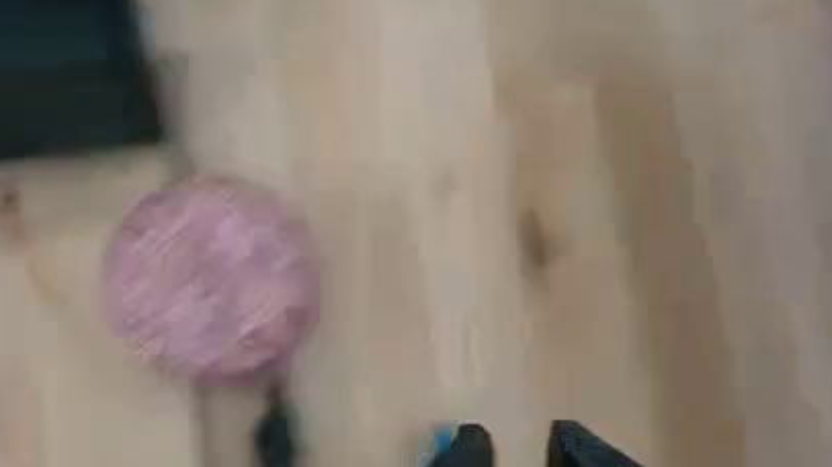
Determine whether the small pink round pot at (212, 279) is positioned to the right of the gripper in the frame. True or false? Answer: False.
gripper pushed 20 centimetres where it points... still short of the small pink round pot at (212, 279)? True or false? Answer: False.
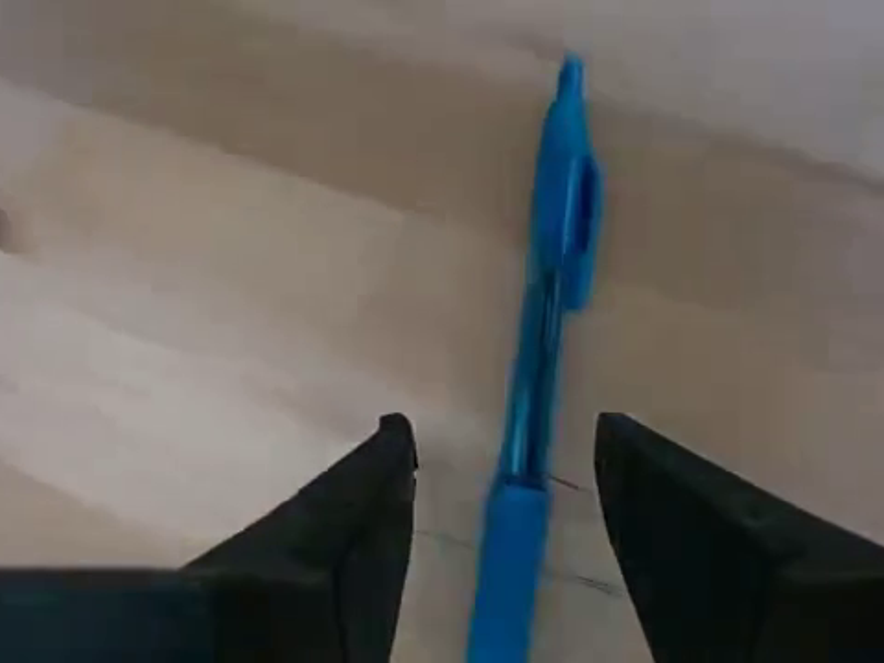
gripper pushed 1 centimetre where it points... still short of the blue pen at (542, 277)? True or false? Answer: True.
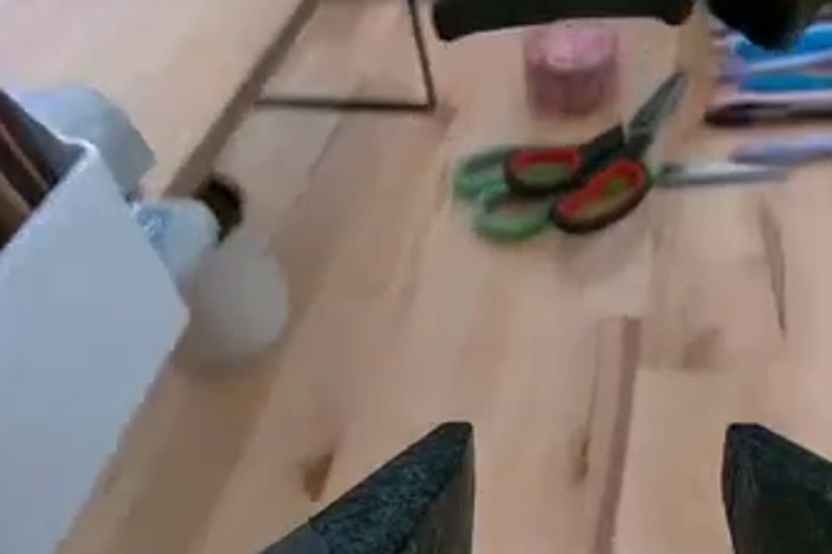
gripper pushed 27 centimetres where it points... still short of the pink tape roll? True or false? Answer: True.
